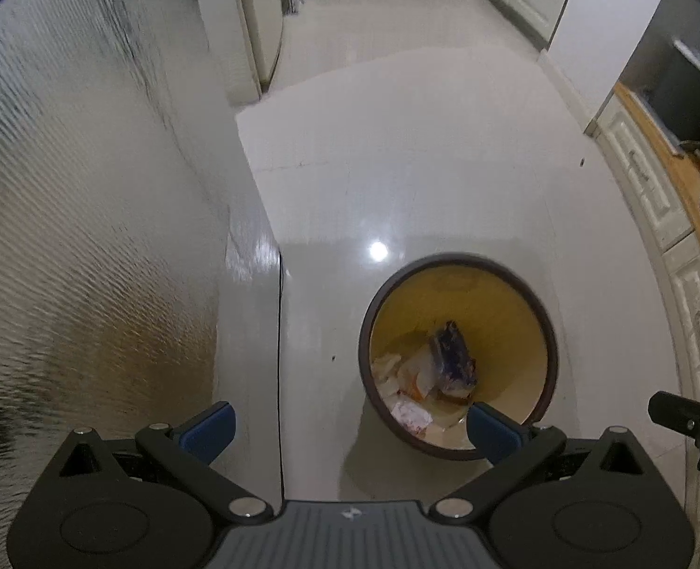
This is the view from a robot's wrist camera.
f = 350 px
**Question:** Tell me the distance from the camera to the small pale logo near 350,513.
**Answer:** 5.5 centimetres

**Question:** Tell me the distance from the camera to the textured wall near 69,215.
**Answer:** 11.0 centimetres

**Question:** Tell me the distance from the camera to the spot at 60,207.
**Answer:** 10.3 centimetres

